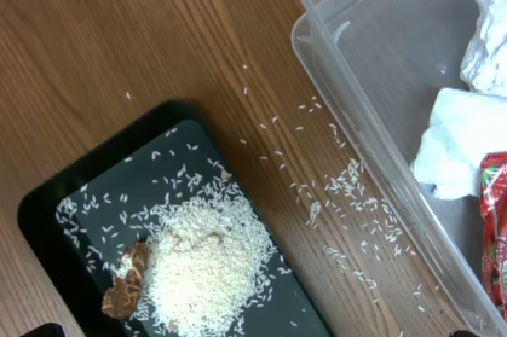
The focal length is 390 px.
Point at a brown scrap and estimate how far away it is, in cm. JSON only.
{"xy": [126, 285], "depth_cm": 34.9}
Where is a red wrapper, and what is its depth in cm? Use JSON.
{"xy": [505, 219], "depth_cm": 29.6}
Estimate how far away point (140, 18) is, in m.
0.351
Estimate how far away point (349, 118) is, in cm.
33.8
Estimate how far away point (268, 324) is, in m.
0.359
